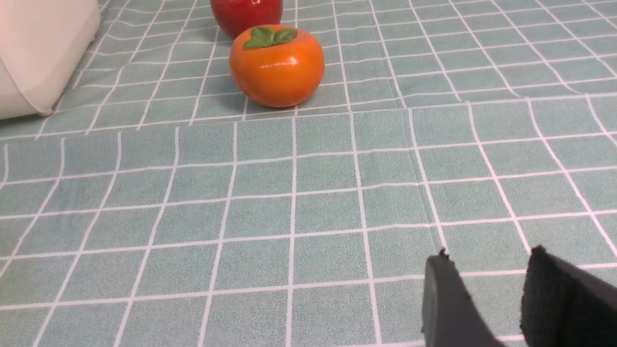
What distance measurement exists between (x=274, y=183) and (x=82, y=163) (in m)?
0.167

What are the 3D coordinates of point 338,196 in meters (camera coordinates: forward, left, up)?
(0.311, -0.015, -0.011)

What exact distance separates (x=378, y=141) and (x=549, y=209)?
13.0cm

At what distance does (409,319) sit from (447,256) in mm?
46

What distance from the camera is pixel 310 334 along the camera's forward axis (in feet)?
0.777

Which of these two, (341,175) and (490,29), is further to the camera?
(490,29)

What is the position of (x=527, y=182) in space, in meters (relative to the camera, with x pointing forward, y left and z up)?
(0.302, -0.144, -0.001)

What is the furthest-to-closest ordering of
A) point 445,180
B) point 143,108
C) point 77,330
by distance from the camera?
point 143,108, point 445,180, point 77,330

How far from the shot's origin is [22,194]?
349mm

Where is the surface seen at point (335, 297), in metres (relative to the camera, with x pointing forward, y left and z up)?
(0.252, -0.010, -0.067)

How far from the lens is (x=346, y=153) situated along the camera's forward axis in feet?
1.124

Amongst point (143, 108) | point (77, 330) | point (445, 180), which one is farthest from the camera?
point (143, 108)

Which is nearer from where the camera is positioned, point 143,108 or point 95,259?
point 95,259

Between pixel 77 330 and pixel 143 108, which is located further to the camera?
pixel 143 108

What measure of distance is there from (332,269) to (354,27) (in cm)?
34.1

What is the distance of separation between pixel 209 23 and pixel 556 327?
557 mm

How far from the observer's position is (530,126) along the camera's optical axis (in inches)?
13.52

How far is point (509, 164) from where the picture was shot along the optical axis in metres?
0.317

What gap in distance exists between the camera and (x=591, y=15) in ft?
1.548

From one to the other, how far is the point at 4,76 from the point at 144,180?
0.524 ft

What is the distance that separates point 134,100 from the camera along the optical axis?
0.440 m

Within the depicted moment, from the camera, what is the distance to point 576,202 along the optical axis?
28.4 centimetres

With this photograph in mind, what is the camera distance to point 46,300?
0.271 meters
